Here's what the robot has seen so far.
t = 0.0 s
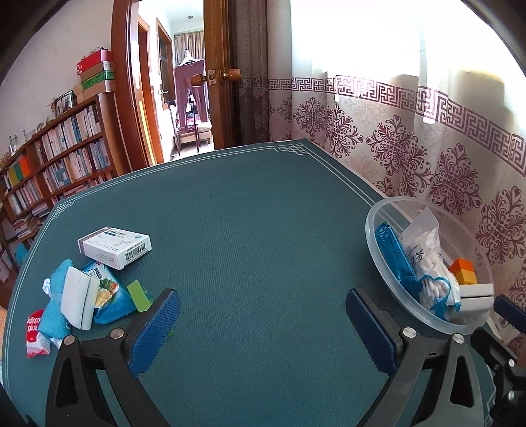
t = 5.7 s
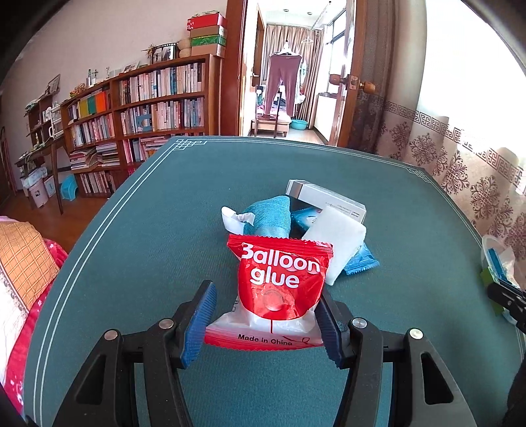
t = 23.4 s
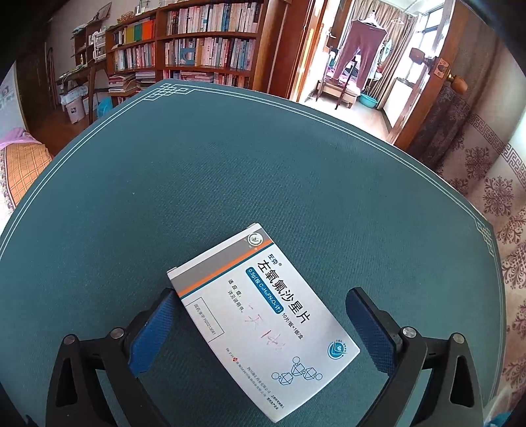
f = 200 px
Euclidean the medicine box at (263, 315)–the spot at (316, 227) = 0.083 m
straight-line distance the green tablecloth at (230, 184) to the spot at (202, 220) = 0.040 m
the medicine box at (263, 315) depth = 0.096 m
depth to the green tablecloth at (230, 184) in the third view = 0.162 m
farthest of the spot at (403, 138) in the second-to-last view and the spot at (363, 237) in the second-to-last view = The spot at (403, 138) in the second-to-last view
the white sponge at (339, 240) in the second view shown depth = 0.171 m
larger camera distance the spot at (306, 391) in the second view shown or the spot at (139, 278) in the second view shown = The spot at (139, 278) in the second view shown
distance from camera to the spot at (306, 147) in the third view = 0.205 m
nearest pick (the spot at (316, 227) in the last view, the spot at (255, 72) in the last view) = The spot at (316, 227) in the last view
